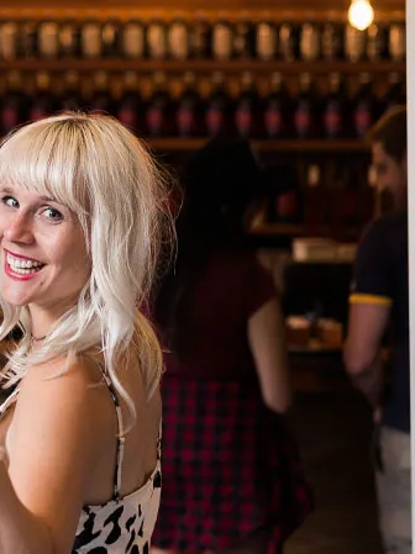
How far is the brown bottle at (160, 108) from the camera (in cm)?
506.6
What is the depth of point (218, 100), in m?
5.01
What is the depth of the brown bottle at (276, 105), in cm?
502.0
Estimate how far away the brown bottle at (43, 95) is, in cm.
509.8
